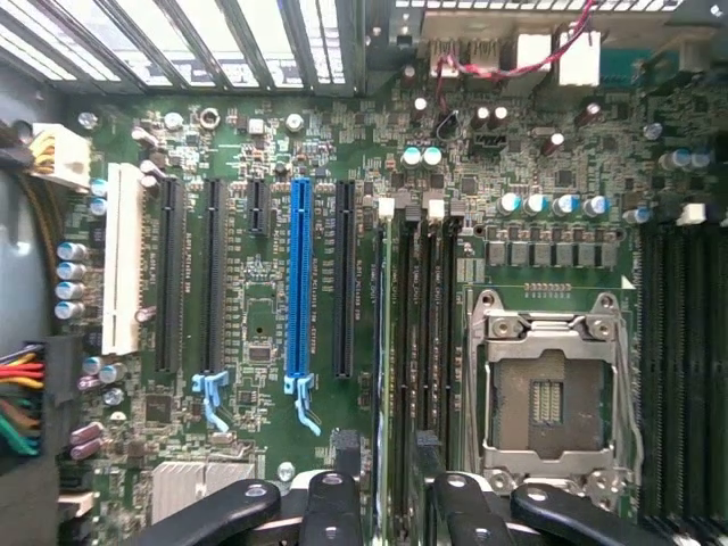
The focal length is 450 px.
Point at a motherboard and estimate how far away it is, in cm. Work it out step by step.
Location: (327, 279)
Edges: (57, 313), (719, 306)
Size in the image = sqrt((719 - 57)**2 + (313 - 306)**2) = 662 px
Actual size ~ 30.8 cm
Depth = focal length * actual size / size in the image = 450 * 30.8 / 662 = 20.9 cm
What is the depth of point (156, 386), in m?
0.21
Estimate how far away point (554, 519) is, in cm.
9.1
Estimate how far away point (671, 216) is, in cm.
19.5
